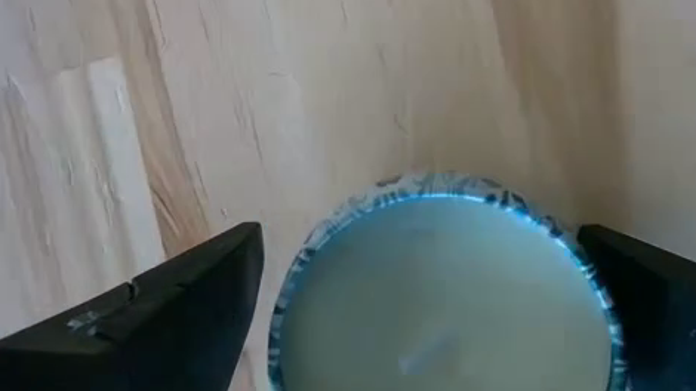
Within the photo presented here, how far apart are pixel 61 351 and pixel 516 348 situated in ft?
0.231

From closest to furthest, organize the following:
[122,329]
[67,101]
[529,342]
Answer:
1. [122,329]
2. [529,342]
3. [67,101]

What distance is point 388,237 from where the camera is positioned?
0.087m

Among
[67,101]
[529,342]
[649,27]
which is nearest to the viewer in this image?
[529,342]

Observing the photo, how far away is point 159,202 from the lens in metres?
0.132

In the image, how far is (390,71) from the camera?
0.120m

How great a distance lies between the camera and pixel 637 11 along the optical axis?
11.0 centimetres

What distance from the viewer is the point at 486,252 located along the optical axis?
0.277 ft

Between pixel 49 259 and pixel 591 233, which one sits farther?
pixel 49 259

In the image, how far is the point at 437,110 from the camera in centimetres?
11.9

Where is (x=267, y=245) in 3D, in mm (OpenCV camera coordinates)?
(-21, 13, 127)

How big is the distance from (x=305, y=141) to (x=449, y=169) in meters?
0.037

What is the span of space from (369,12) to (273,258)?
68 millimetres

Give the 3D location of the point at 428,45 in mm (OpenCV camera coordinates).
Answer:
(20, -38, 118)

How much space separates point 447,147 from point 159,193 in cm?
7.7

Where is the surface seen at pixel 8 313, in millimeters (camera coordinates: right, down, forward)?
(-94, 32, 140)

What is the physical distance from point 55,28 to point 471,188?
124 millimetres

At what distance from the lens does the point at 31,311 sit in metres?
0.139

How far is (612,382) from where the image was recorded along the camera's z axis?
0.272 ft

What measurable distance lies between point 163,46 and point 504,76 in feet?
0.296

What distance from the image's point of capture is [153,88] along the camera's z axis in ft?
0.429

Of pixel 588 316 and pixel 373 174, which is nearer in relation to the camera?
pixel 588 316

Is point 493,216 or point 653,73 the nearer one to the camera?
point 493,216
